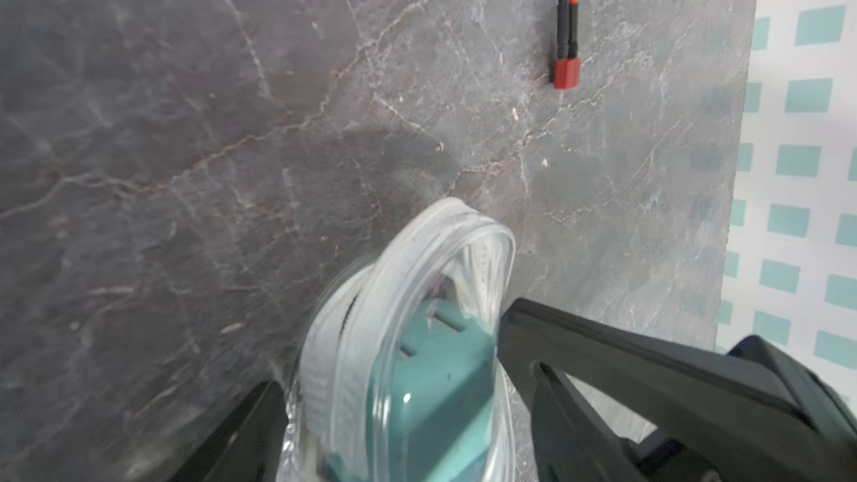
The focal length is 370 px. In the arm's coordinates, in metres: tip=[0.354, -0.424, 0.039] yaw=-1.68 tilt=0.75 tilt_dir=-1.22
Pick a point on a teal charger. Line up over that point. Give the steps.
Teal charger: pixel (429, 419)
Where the gripper would land: (404, 404)
Offset right in the image ≈ 0.006 m
Offset up in the image ≈ -0.004 m
Image right, in the arm's axes = (cos(yaw), sin(yaw)) = (cos(-1.68), sin(-1.68)) = (-0.109, -0.994)
Image up, in the arm's axes = (-sin(yaw), cos(yaw)) = (0.994, -0.109)
Move = offset right * image right + offset up * image up = 0.006 * (-0.109, -0.994) + (-0.004) * (0.994, -0.109) = (-0.005, -0.006) m
Target = tip + move = (0.354, -0.424) + (-0.005, -0.006) = (0.349, -0.430) m
Distance to move = sqrt((-0.005)^2 + (-0.006)^2) = 0.008 m
Lined up to begin with (within 0.02 m)? 0.008 < 0.02, so yes
